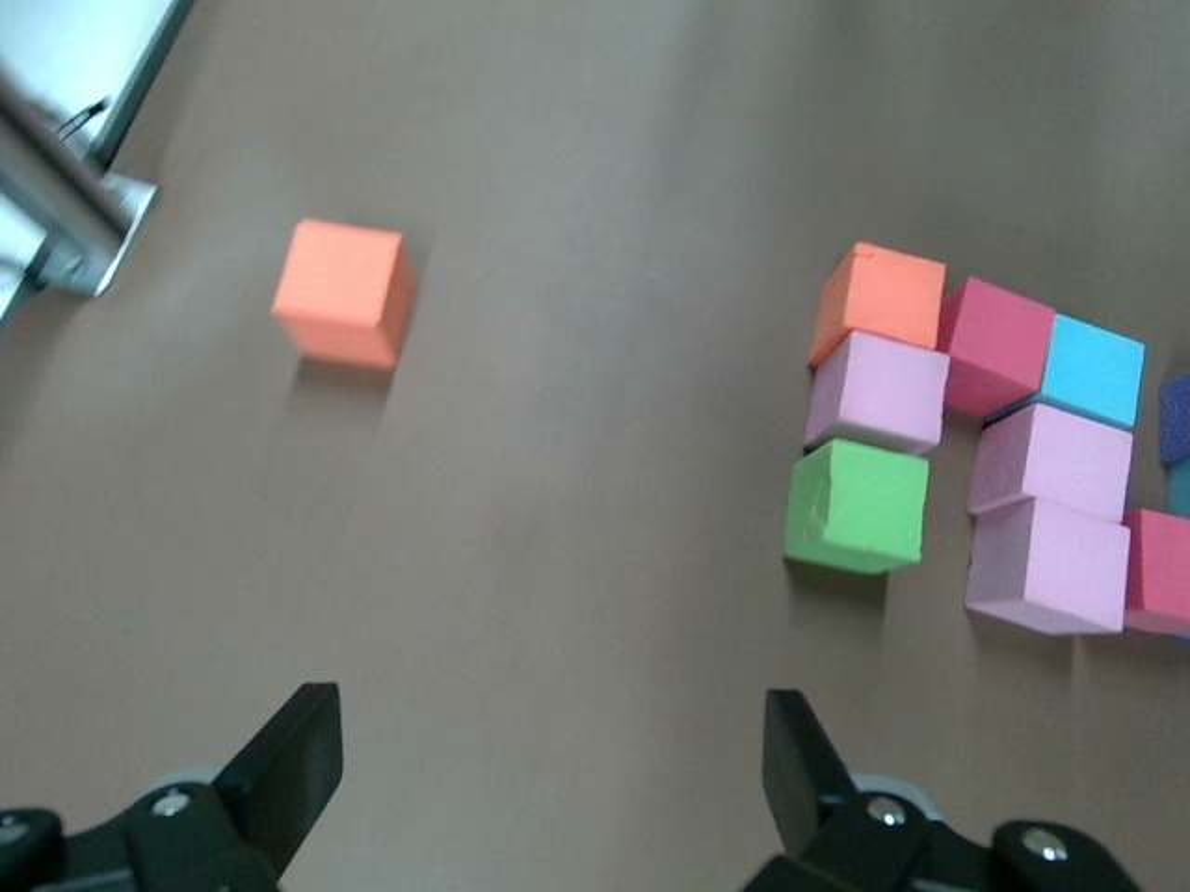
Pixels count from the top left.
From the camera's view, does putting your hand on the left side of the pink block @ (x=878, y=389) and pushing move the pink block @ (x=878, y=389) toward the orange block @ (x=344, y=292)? No
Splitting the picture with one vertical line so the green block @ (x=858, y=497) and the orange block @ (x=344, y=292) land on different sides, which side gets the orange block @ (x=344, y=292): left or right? Left
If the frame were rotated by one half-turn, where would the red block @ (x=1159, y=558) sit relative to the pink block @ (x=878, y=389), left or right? Left
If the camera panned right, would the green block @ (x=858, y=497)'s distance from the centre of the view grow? No
